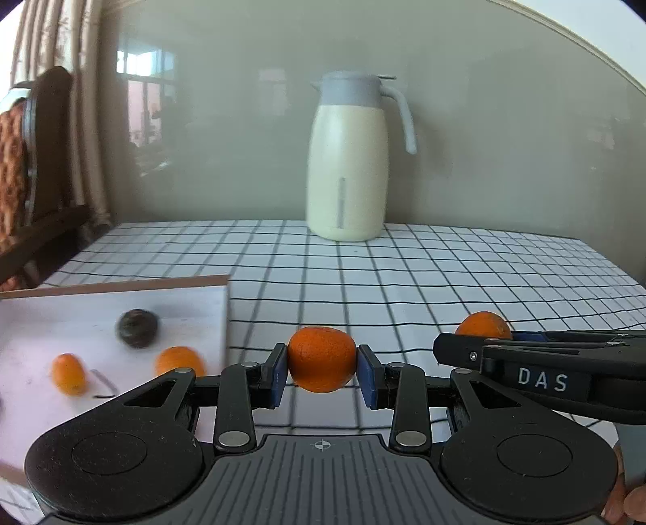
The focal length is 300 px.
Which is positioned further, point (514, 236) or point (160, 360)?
point (514, 236)

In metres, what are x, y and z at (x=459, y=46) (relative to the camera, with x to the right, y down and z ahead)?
(0.277, -0.472, 0.430)

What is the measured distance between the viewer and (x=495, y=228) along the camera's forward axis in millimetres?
612

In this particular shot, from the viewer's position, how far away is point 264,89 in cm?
48.8

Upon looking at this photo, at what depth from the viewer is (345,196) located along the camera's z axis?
44.4 cm

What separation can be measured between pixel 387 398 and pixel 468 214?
60.8 cm

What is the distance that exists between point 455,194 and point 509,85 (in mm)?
294

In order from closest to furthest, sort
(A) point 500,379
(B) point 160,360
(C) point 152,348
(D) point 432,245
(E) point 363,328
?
(A) point 500,379
(B) point 160,360
(C) point 152,348
(E) point 363,328
(D) point 432,245

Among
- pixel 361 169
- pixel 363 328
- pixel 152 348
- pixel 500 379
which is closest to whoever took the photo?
pixel 500 379

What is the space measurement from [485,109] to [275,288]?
1.820 feet

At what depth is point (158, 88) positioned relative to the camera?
46.8cm

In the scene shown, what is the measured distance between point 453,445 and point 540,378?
0.162 ft

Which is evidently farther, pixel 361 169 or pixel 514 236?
pixel 514 236

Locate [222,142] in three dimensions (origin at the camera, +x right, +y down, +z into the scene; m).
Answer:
(-0.199, -0.270, 0.533)

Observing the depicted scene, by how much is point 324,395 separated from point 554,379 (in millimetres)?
173

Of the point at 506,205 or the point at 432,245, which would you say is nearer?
the point at 432,245

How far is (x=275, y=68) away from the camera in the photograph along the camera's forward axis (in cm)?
46.8

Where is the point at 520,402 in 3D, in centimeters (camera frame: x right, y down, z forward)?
(5.6, 3.5, 6.7)

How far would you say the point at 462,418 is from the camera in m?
0.07

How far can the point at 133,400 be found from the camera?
0.07 metres

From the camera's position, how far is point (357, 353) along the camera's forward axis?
13.6 centimetres

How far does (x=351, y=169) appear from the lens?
1.408 ft

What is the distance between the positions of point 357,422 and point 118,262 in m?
0.43
